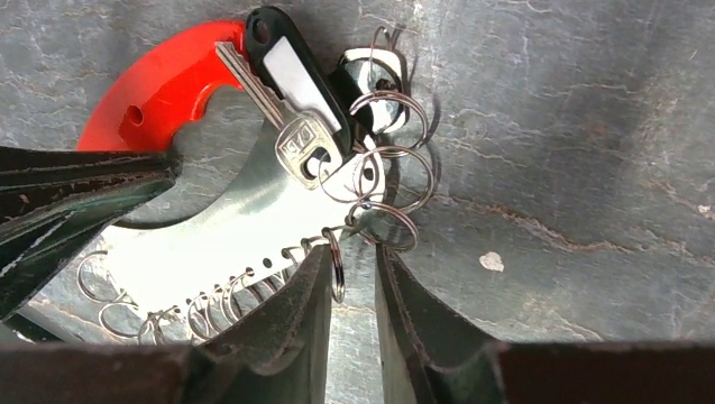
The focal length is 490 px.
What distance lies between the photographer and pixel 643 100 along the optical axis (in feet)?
0.372

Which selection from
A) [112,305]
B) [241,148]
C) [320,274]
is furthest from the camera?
[112,305]

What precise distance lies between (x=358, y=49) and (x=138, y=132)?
0.092 metres

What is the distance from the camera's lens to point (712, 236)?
0.117 metres

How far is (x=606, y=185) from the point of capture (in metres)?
0.123

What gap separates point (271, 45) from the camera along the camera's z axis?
0.135 m

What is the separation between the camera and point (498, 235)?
14.0cm

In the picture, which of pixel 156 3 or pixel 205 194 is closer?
pixel 156 3

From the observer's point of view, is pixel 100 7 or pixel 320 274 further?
pixel 100 7

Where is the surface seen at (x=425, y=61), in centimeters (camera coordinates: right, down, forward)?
(1.9, -3.8, 13.1)

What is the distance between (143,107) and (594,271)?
15.6 cm

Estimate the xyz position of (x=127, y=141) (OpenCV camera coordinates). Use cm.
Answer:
(-8.6, -2.2, 18.0)

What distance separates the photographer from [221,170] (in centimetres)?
17.5

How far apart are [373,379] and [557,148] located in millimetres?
108

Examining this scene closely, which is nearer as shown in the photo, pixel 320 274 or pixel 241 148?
pixel 320 274

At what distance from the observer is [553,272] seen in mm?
137

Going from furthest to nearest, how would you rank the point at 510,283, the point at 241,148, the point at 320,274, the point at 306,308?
the point at 241,148
the point at 510,283
the point at 320,274
the point at 306,308

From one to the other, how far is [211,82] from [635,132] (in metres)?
0.125

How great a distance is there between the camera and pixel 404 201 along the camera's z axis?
0.488 ft

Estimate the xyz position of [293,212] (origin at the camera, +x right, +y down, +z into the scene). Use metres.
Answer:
(-0.021, 0.004, 0.162)

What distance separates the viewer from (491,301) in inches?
5.86

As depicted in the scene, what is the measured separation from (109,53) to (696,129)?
187mm

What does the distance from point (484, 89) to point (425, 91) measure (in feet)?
0.053
